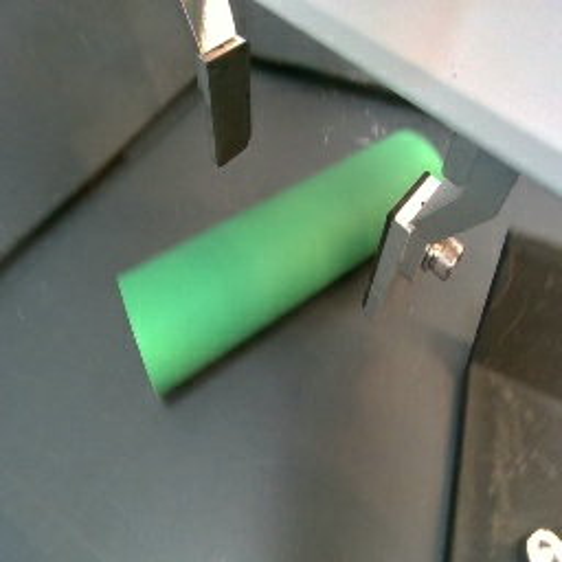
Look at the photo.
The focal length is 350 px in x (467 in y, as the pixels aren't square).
The picture puts the spot at pixel (459, 330) at a depth of fifteen centimetres.
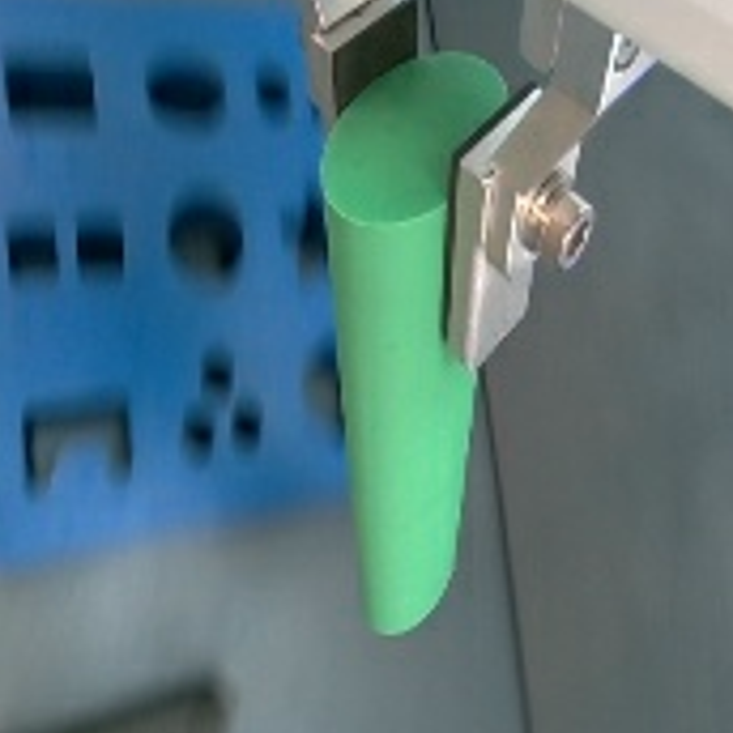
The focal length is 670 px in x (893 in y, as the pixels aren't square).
The picture puts the spot at pixel (526, 722) at a depth of forty-six centimetres.
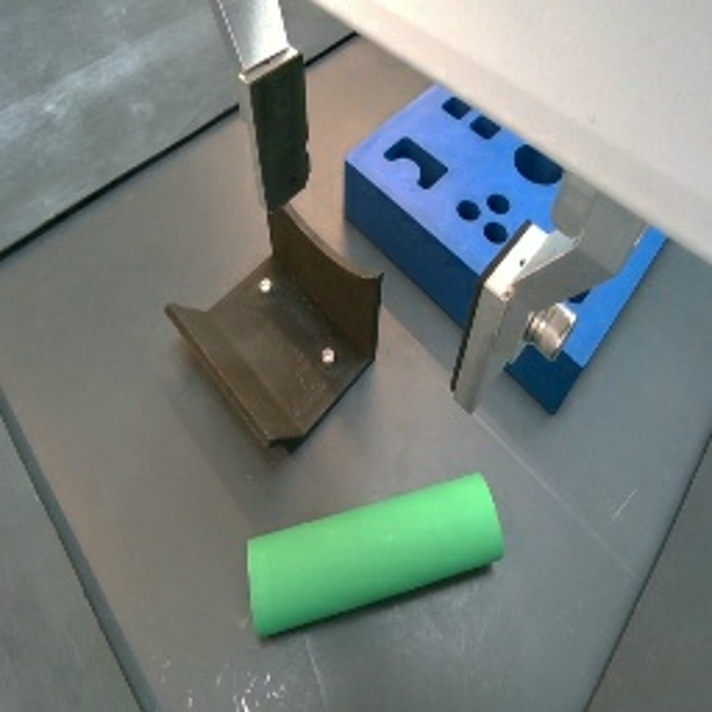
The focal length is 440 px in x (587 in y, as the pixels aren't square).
The picture puts the spot at pixel (207, 248) at a depth of forty centimetres.
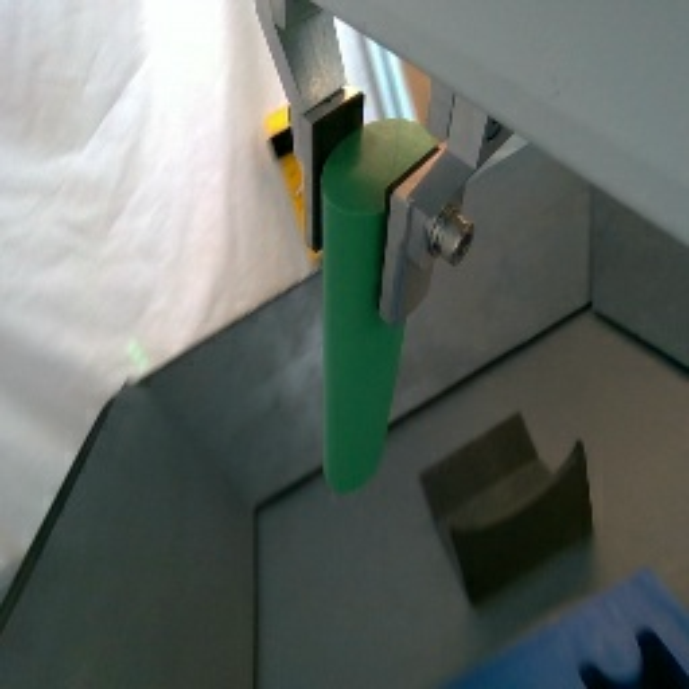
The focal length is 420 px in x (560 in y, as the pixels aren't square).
The picture puts the spot at pixel (119, 302) at a depth of sixty-seven centimetres.
